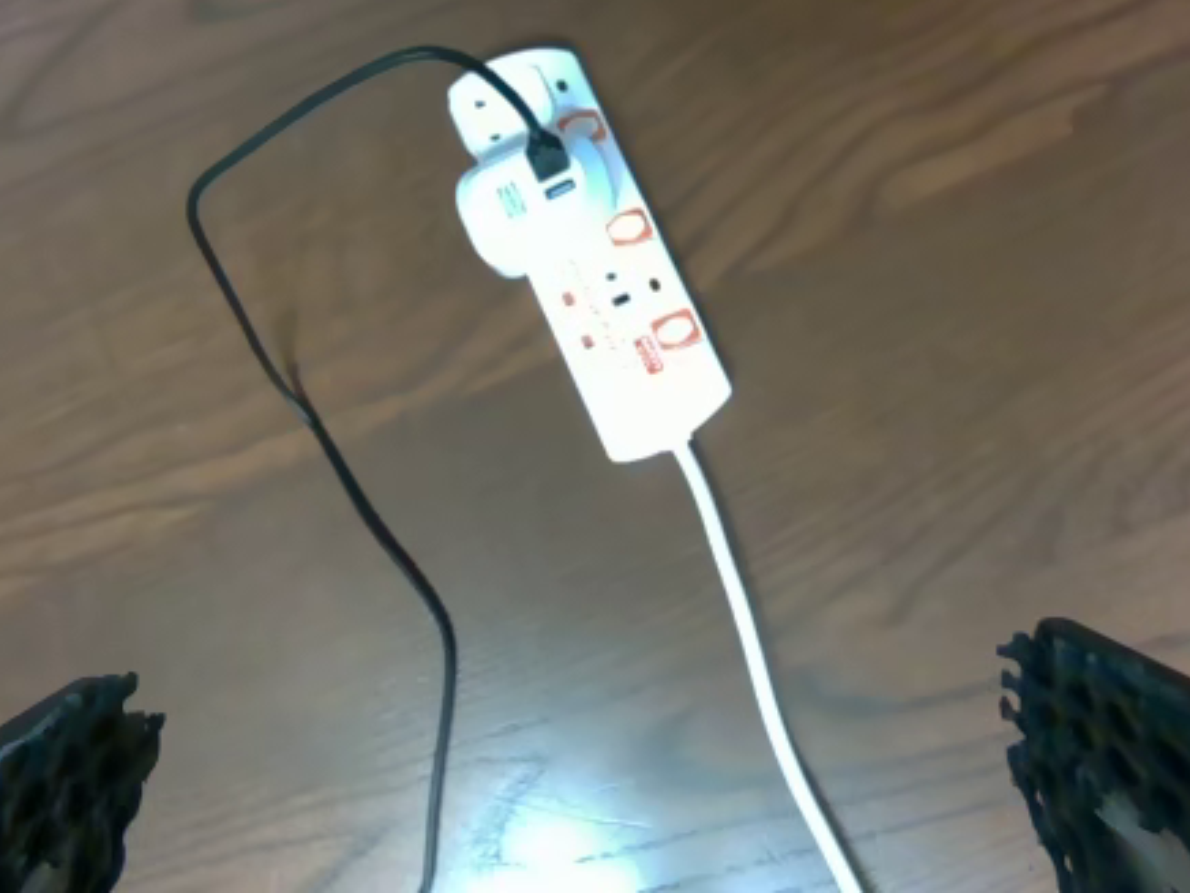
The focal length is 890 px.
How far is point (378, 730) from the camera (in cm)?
43.9
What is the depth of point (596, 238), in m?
0.413
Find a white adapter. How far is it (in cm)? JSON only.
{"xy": [563, 233], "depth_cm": 39.3}
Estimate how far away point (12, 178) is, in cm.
49.0
